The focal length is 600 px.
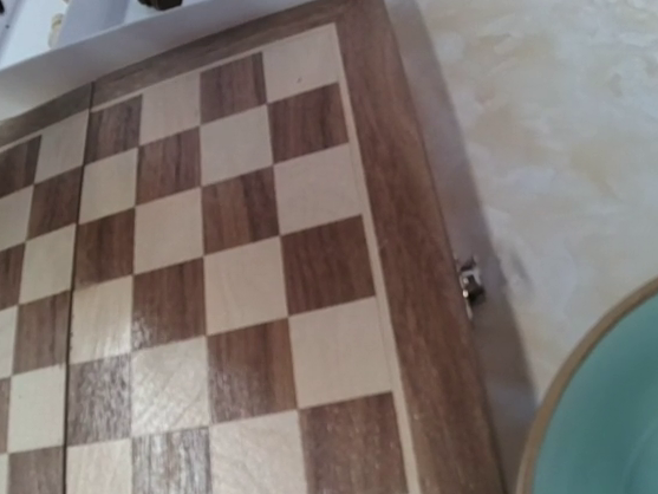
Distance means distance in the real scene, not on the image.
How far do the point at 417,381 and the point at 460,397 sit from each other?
1.3 cm

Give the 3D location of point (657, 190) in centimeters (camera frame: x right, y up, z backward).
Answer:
(11.8, 2.0, -20.0)

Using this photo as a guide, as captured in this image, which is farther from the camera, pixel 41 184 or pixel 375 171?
pixel 41 184

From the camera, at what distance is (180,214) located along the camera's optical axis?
0.745 feet

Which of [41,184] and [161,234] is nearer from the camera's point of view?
[161,234]

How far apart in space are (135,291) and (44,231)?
64 millimetres

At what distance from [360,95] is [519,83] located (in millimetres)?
67

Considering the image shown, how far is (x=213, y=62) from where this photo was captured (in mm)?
259

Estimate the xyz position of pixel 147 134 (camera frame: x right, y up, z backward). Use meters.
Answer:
(-0.078, 0.049, -0.252)

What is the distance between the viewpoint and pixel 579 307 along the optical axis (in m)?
0.192

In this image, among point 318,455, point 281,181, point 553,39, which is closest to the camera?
point 318,455

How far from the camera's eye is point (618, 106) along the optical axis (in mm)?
219

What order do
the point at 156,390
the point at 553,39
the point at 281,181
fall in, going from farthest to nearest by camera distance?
the point at 553,39 > the point at 281,181 > the point at 156,390

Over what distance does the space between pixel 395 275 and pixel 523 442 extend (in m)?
0.066

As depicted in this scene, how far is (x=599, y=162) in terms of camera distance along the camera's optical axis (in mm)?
212

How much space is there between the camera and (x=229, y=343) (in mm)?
197

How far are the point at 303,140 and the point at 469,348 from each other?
0.330 ft

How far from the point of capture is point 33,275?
237 millimetres

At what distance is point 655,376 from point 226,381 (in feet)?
0.416

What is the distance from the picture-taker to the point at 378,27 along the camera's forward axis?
239mm

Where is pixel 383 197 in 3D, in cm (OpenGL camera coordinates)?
(1.8, 1.7, -20.4)

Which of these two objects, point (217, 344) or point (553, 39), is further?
point (553, 39)

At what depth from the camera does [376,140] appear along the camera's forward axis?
0.215 m
